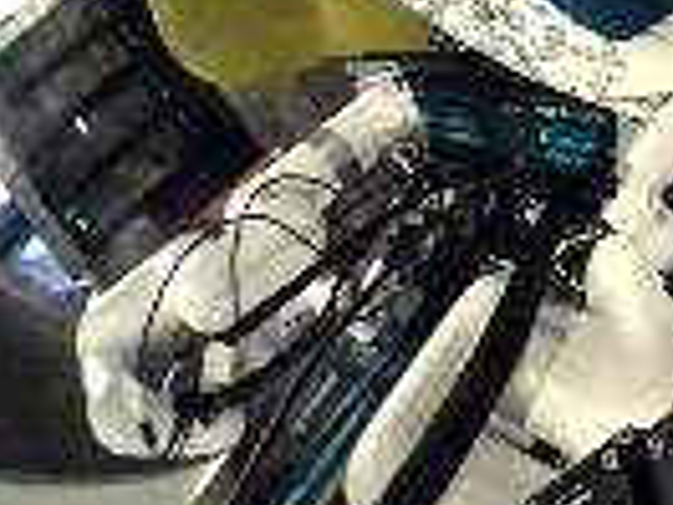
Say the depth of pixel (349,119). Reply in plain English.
Its depth is about 58.2 cm.
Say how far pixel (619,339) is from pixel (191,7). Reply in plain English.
That's roughly 103.7 cm.
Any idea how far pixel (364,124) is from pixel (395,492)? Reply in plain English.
Close to 50.5 cm.
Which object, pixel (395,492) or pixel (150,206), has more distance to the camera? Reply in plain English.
Pixel (150,206) is farther.
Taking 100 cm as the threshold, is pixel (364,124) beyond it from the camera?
No
